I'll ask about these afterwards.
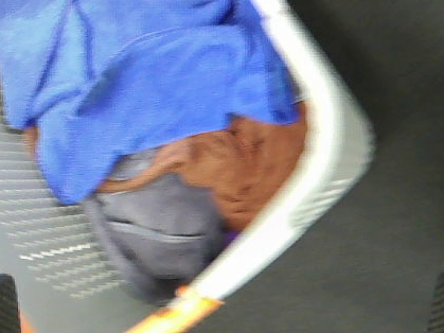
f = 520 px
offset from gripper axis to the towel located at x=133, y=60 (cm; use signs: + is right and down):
-6.7, -1.1
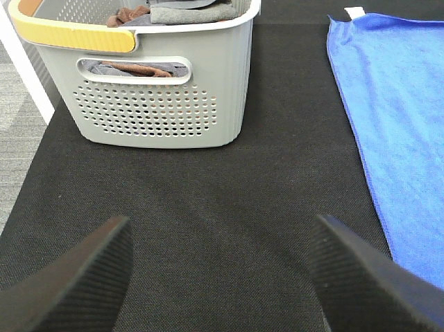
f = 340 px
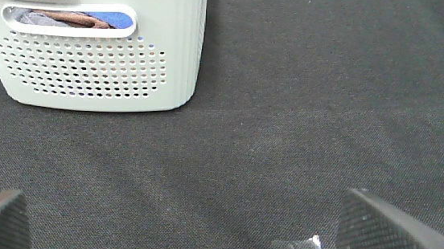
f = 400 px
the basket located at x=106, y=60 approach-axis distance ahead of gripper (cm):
29.5
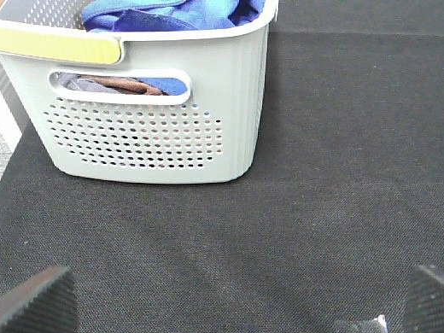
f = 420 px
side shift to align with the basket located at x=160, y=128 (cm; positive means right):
-7.4
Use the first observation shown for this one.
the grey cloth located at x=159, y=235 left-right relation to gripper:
left
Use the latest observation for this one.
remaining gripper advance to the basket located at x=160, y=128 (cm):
29.5
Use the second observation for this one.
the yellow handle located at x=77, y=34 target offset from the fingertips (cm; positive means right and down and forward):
-13.3, -6.0, 24.6
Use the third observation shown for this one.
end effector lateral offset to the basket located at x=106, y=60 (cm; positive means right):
-7.5
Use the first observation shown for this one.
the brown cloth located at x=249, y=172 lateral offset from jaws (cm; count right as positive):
2.2
